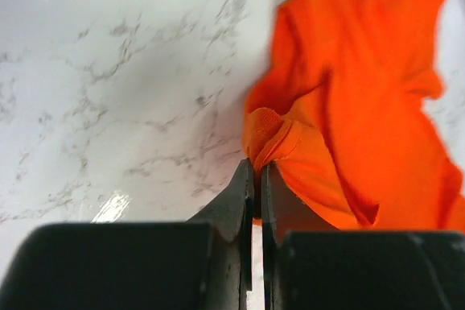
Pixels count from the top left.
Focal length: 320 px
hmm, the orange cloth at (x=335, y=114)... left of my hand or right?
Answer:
right
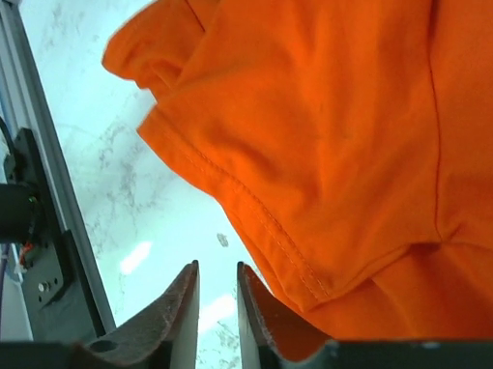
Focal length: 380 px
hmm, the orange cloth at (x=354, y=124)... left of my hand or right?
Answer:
right
